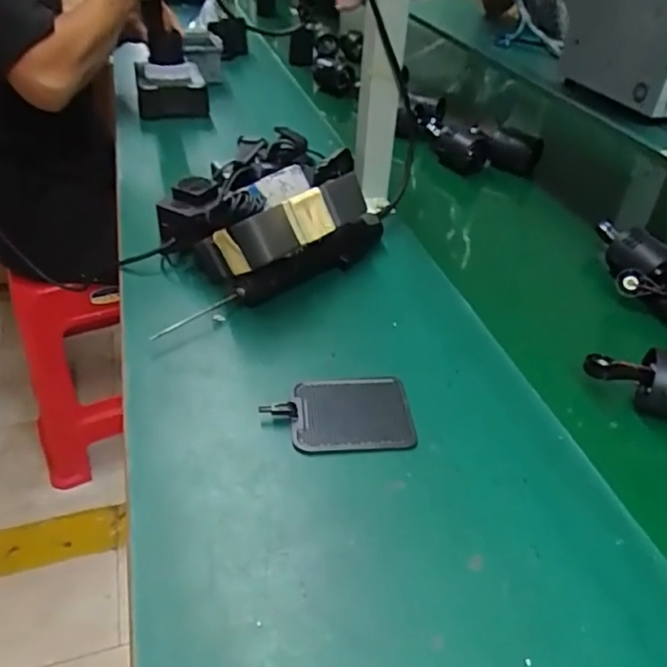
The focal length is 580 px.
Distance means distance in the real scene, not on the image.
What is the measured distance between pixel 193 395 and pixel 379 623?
236mm

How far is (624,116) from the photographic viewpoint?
1.209 m

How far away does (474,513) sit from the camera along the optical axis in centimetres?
41.6

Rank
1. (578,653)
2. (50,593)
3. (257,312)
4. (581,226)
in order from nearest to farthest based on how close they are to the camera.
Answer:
(578,653)
(257,312)
(581,226)
(50,593)

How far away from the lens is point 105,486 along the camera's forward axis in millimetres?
1331

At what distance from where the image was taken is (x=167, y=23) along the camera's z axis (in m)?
1.084

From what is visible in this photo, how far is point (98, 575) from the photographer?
3.711ft

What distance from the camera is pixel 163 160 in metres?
0.873

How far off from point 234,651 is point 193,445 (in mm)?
157

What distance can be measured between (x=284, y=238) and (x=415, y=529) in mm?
297

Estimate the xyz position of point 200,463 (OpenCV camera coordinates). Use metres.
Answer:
(-0.100, 0.098, 0.439)

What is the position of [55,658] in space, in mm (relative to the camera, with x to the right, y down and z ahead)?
(-498, 583, 1051)

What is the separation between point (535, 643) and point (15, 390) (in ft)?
4.942

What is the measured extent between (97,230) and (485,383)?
80.7 centimetres

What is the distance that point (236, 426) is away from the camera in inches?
18.37

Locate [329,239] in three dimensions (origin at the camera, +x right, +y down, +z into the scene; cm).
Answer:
(-0.5, -10.2, 63.4)

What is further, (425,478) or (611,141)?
(611,141)

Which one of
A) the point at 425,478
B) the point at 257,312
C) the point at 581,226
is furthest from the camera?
the point at 581,226

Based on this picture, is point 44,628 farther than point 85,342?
No

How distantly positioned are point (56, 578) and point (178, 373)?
33.82 inches

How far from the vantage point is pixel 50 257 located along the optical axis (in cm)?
110.8

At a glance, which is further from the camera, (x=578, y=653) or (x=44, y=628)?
(x=44, y=628)

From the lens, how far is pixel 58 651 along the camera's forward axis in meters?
1.056
